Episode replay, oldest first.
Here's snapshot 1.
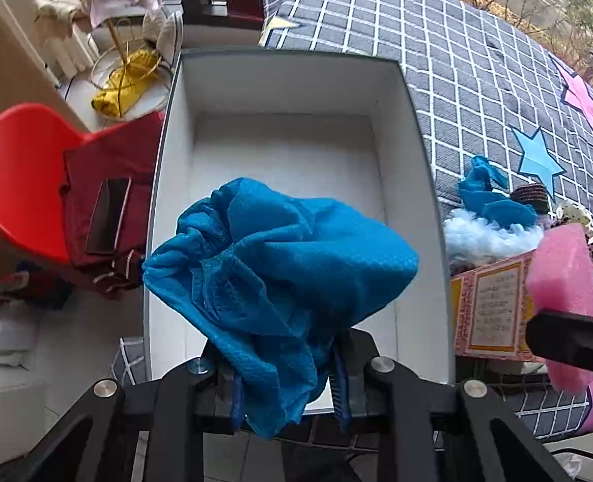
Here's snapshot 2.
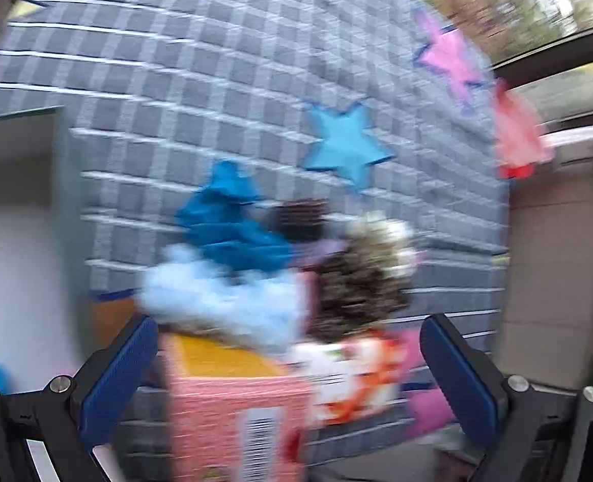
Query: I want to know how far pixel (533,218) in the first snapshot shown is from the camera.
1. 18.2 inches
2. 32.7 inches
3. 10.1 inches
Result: 3.
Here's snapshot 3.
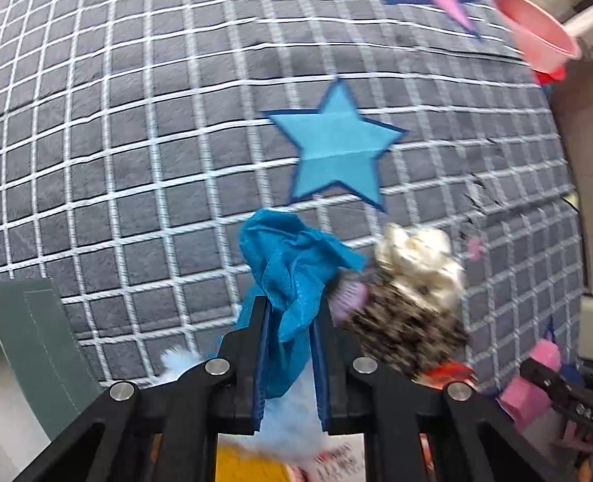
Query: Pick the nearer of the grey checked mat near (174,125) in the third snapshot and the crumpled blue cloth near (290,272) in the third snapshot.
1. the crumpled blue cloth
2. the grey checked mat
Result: 1.
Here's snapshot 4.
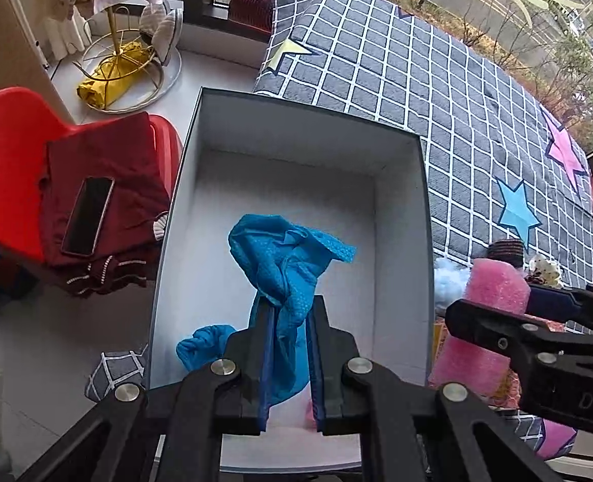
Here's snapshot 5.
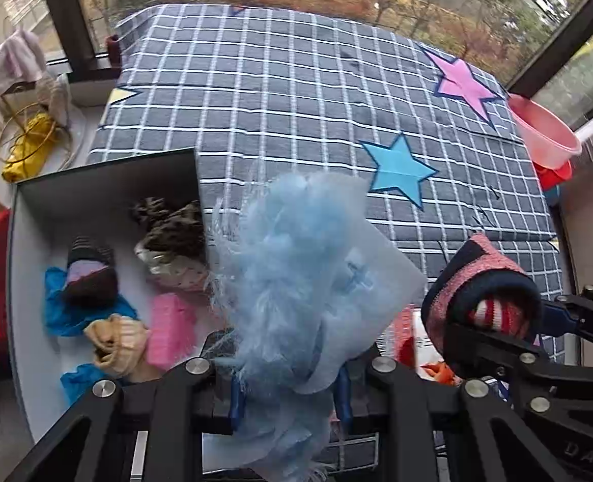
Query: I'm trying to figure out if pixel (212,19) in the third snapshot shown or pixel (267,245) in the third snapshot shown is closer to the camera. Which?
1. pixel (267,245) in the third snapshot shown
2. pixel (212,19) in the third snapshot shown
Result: 1.
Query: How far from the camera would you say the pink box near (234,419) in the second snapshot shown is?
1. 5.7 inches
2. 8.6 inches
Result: 1.
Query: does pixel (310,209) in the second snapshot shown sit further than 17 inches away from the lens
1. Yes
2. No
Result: 2.
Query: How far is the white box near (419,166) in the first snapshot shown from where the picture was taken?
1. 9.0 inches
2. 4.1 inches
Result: 1.
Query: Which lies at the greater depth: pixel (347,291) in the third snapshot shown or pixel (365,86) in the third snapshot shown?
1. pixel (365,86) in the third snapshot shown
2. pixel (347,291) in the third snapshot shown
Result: 1.
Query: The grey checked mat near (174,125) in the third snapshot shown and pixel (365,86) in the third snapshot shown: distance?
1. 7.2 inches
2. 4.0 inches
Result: 1.
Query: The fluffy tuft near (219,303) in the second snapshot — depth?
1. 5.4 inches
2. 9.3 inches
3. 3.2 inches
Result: 2.
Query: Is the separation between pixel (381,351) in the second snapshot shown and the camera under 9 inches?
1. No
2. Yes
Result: 1.
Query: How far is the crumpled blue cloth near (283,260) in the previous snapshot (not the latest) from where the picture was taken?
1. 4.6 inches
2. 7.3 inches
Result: 1.
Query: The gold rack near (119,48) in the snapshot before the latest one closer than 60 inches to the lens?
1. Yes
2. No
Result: 1.
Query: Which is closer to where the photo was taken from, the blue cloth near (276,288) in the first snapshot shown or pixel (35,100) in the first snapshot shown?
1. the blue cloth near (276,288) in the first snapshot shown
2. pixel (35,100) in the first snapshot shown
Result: 1.
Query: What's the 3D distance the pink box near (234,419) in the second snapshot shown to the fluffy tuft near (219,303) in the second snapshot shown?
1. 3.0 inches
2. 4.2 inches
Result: 2.
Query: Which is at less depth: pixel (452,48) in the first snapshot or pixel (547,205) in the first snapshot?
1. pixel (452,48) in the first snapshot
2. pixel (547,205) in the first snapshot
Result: 2.
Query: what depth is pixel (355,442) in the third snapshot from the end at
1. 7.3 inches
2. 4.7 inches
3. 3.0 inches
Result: 1.
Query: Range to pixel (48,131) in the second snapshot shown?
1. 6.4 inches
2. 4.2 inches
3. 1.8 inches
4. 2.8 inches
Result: 1.
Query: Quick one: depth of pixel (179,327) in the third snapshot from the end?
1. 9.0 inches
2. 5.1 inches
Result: 1.
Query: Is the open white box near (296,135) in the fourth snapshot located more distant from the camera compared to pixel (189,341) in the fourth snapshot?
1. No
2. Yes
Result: 2.
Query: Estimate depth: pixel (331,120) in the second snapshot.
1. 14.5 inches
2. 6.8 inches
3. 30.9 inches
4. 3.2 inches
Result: 1.
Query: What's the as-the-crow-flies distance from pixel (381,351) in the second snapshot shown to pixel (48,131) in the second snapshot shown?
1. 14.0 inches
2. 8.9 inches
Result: 1.
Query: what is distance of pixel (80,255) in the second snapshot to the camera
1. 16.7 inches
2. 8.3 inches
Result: 2.
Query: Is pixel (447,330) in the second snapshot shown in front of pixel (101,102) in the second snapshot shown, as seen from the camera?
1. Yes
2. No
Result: 1.
